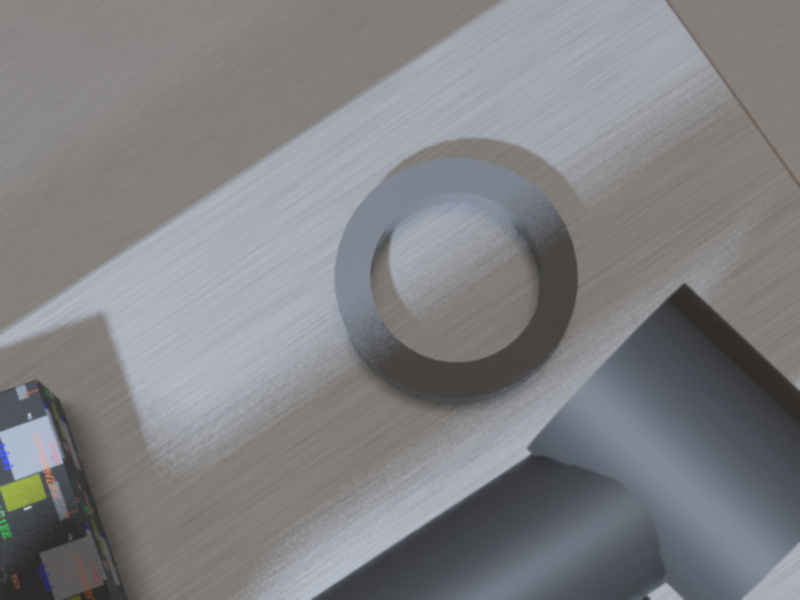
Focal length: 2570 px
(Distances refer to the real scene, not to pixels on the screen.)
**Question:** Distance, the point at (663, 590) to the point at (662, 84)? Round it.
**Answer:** 23 cm.

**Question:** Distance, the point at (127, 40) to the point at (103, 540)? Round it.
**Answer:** 90 cm.

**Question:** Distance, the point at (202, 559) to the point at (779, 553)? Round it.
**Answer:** 52 cm.

